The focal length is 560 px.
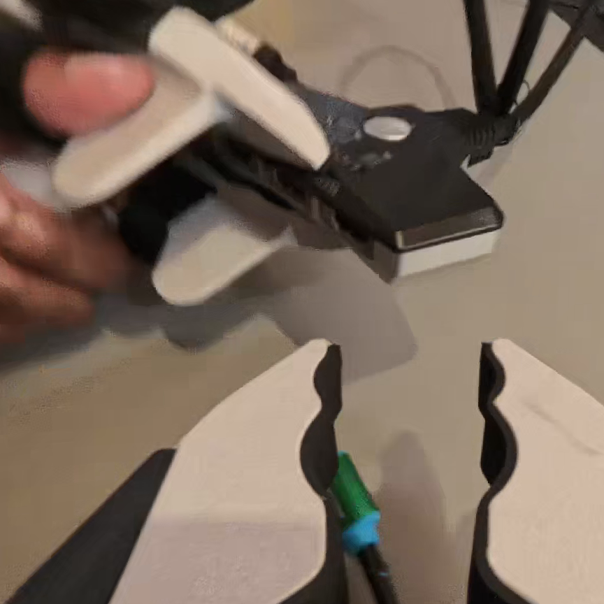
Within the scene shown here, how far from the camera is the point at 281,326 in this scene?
24.4 cm

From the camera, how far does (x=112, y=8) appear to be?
18.1 cm

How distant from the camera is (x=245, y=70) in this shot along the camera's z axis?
0.16m

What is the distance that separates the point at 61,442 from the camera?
0.22 meters

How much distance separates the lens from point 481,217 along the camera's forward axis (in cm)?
15.1

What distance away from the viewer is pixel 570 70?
36.3cm

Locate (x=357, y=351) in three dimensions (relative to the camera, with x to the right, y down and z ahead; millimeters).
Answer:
(25, 22, 233)

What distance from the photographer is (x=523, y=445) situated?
3.38 inches

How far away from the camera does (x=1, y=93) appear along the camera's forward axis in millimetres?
191

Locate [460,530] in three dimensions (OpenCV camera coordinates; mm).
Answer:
(56, 81, 182)

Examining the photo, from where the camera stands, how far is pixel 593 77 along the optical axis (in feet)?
1.17
